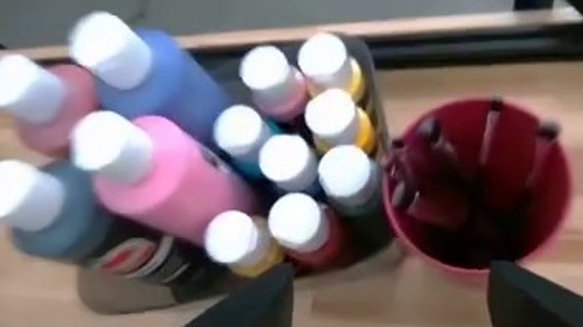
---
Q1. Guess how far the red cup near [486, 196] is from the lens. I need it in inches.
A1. 9.7 inches

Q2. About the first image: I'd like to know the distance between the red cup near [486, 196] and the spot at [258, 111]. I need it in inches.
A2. 5.6 inches

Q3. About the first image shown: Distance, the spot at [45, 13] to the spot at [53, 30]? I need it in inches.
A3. 3.5 inches

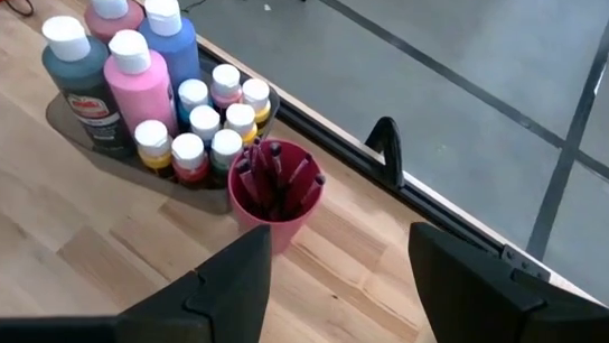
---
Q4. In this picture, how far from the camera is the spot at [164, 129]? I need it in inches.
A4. 12.9 inches

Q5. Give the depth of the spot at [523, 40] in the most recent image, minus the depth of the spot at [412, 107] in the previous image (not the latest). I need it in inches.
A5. 66.3 inches

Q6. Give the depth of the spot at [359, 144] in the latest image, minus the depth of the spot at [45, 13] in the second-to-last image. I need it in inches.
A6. -54.9 inches

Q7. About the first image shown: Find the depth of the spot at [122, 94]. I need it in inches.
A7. 10.2 inches

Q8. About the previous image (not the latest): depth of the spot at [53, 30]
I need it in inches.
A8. 71.9 inches

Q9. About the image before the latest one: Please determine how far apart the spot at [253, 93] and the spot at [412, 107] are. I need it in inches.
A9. 5.1 inches

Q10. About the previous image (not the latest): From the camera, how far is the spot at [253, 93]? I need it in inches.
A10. 11.5 inches

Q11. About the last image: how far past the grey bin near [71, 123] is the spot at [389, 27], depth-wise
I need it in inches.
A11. 60.7 inches

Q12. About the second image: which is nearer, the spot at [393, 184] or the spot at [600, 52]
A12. the spot at [393, 184]

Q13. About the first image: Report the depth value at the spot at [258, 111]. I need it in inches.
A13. 12.0 inches

